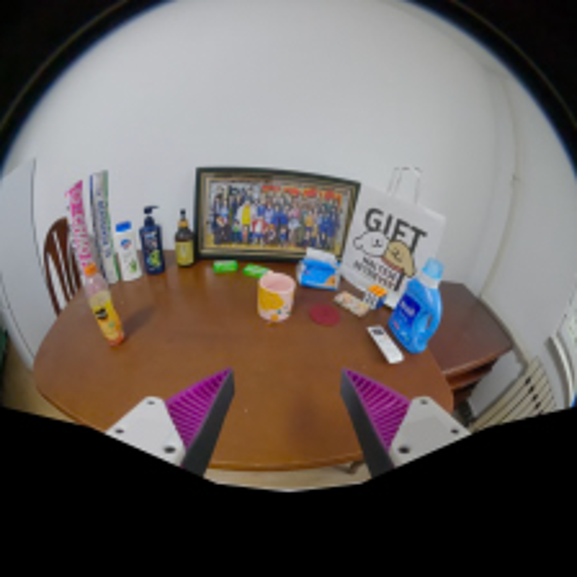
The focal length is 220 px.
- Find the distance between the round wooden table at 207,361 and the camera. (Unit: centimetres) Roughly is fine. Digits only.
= 45
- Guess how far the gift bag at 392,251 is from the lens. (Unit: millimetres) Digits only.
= 652
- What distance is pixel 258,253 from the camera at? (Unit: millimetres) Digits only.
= 844
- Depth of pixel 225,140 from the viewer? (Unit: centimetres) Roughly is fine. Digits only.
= 68
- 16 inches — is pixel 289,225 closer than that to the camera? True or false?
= false
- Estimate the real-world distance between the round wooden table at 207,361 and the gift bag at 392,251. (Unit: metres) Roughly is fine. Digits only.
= 0.61
